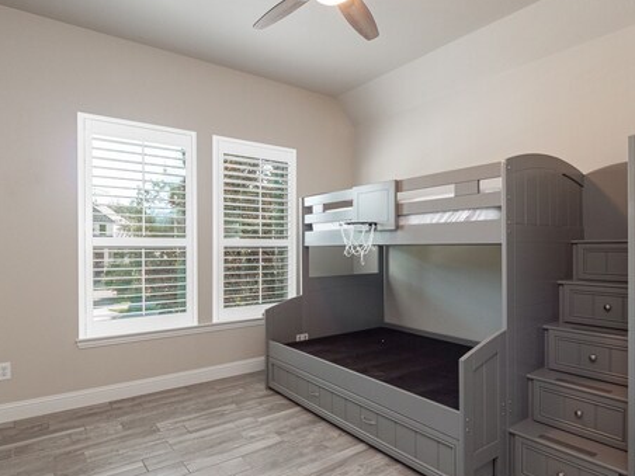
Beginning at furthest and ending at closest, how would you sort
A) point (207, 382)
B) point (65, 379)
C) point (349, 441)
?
point (207, 382)
point (65, 379)
point (349, 441)

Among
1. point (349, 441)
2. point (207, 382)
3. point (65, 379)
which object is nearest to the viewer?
point (349, 441)

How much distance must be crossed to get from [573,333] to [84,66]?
3727 millimetres

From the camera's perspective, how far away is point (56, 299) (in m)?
3.01

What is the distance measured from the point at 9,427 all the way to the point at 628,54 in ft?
15.2

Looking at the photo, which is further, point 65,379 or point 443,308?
point 443,308

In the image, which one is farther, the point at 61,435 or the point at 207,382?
the point at 207,382

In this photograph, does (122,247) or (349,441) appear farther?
(122,247)

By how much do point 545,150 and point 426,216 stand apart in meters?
1.19

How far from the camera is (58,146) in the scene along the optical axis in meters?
3.06

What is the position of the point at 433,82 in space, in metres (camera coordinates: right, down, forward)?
(1.01, -1.35, 3.62)

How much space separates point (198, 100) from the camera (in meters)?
3.67

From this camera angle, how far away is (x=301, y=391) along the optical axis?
301cm

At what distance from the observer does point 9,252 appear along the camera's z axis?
9.42 feet

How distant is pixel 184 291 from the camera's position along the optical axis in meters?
3.57

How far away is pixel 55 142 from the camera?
3.05m

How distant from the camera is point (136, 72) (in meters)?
3.39

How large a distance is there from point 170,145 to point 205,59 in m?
0.81

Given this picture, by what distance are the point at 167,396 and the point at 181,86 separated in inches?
101

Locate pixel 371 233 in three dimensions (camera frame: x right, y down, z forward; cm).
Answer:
(38, -2, 285)

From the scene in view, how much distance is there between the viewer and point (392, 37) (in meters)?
3.18

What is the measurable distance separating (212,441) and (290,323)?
4.02 ft

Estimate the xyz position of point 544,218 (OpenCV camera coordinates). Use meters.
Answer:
(1.29, -0.11, 2.29)
